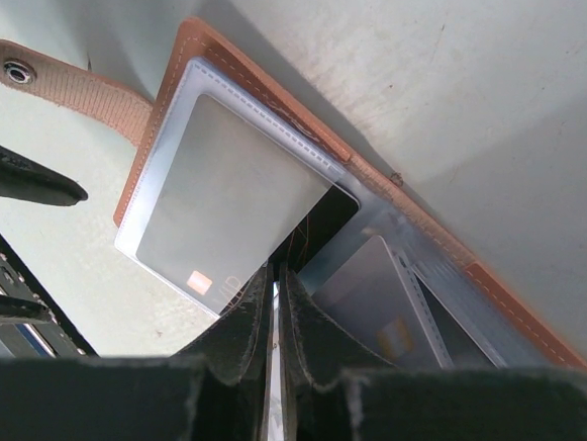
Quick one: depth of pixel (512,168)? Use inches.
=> 4.0 in
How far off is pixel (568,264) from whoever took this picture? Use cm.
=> 10.7 cm
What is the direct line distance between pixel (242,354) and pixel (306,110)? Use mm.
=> 69 mm
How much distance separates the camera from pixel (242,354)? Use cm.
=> 7.7 cm
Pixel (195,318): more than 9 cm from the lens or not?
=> yes
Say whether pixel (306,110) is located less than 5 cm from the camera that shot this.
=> no
